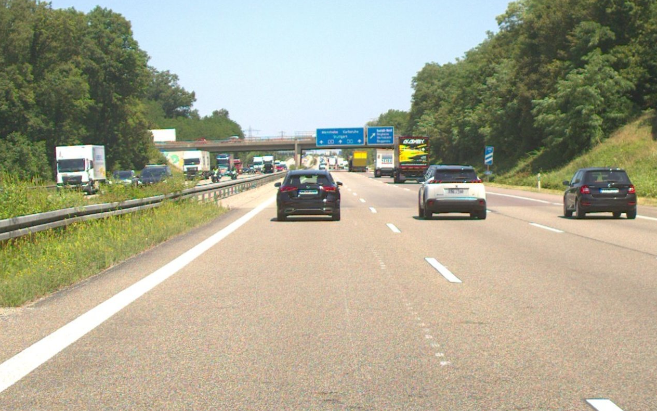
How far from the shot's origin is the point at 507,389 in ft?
39.7

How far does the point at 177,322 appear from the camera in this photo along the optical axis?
56.8 feet

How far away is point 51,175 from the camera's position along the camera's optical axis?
107 ft

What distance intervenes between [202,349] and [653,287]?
8.73m

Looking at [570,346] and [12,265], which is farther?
[12,265]

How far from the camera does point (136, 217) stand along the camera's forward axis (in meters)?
39.2

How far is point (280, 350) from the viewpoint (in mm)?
14588

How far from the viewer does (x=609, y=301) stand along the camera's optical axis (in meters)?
19.9

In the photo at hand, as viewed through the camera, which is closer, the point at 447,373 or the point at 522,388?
the point at 522,388

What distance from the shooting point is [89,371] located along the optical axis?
42.8 feet

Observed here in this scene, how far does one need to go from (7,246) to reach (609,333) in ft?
41.9

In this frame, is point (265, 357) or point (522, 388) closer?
point (522, 388)

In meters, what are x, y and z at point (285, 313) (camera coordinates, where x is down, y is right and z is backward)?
(1.10, -0.44, -18.24)

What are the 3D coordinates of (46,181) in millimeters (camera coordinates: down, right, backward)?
(-445, -5293, -33511)

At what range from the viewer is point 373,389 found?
12.1 metres

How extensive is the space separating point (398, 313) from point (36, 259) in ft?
25.7

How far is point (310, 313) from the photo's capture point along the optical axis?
60.0 feet

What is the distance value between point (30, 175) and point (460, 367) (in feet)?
63.0

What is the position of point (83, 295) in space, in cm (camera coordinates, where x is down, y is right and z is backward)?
(103, -283, -2062)

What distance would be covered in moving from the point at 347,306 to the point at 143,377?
6610 millimetres

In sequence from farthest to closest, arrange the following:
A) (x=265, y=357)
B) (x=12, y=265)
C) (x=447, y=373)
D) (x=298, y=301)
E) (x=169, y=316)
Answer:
(x=12, y=265), (x=298, y=301), (x=169, y=316), (x=265, y=357), (x=447, y=373)

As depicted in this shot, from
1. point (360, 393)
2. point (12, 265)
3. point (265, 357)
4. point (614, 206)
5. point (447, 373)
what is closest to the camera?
point (360, 393)

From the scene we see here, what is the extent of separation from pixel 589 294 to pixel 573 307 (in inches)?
77.5
